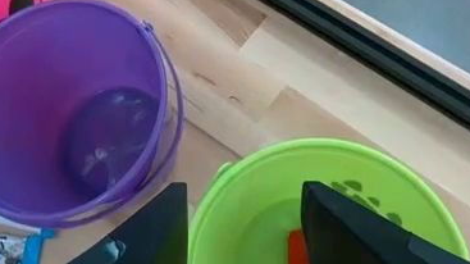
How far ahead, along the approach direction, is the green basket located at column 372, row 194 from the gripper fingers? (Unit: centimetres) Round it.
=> 14
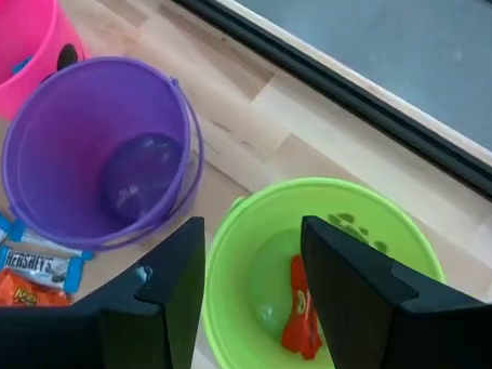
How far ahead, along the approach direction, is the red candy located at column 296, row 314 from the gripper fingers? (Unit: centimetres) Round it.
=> 15
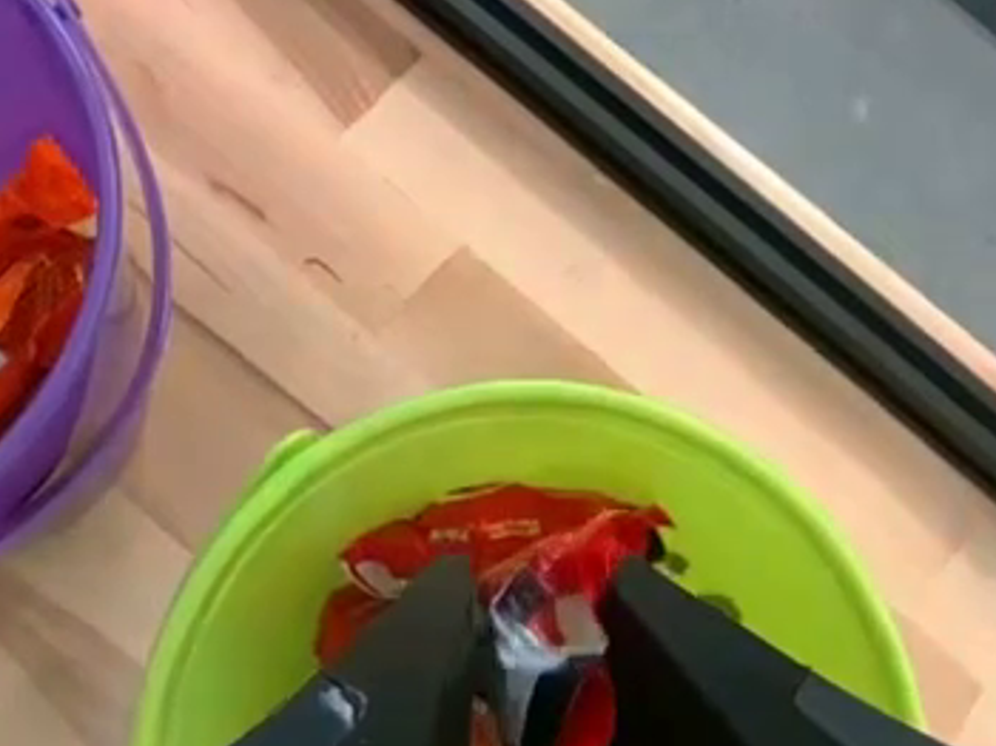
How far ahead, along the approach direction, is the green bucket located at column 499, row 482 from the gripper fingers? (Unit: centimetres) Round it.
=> 9
